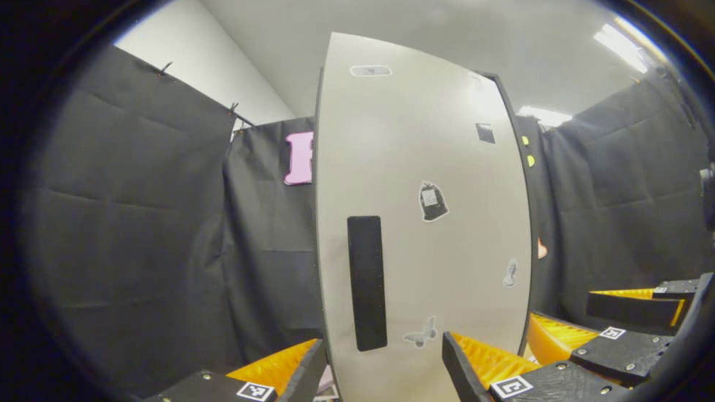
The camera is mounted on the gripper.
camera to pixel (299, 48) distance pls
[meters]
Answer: 1.774
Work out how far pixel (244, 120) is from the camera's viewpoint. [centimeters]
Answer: 139.3
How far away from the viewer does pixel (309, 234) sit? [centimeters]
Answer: 104.2
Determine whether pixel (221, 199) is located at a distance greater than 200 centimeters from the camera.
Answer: No
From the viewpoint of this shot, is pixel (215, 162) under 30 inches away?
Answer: No
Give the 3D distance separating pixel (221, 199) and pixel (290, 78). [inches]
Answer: 78.1
